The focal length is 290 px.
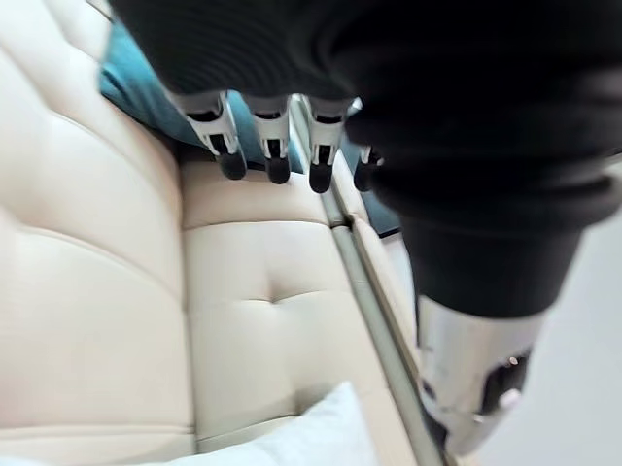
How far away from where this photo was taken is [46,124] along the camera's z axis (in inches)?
15.54

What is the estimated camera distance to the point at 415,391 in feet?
1.806

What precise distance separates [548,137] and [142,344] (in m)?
0.500

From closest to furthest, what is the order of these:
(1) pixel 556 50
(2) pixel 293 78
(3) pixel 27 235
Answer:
(1) pixel 556 50, (2) pixel 293 78, (3) pixel 27 235

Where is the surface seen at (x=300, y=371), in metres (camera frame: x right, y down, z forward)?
(-0.031, 0.225, 0.510)

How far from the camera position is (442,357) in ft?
0.239

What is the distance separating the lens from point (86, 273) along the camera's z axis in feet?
1.221

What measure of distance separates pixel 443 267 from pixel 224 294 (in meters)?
0.537

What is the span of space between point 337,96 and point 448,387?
3.15 inches

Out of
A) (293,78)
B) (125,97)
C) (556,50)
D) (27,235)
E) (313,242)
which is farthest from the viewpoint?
(313,242)

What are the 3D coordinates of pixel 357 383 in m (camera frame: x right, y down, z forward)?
(0.071, 0.260, 0.535)

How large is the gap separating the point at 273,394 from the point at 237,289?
19.8 centimetres

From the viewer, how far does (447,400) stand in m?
0.079

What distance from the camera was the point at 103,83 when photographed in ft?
1.720

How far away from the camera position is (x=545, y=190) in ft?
0.155

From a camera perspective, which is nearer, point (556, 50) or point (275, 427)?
point (556, 50)

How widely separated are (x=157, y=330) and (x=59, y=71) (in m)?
0.435

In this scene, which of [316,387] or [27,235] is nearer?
[27,235]

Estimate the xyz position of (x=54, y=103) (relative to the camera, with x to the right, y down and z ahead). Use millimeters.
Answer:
(-382, -201, 423)

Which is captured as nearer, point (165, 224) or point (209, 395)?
point (209, 395)

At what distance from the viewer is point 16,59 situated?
377 mm

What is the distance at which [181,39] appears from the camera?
2.38 inches

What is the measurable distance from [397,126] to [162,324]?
516 mm
